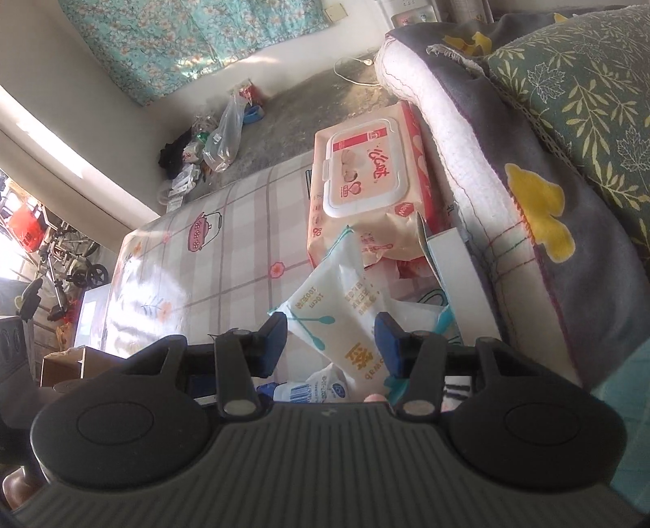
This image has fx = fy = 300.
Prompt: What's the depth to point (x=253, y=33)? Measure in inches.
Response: 48.1 in

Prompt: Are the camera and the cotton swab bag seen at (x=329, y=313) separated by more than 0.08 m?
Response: yes

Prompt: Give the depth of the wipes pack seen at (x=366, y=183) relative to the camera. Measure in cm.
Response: 26.1 cm

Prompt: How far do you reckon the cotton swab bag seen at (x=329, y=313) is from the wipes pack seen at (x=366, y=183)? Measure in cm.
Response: 12.6 cm

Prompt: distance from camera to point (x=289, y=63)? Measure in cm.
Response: 141.4 cm

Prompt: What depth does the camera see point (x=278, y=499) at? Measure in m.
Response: 0.034 m

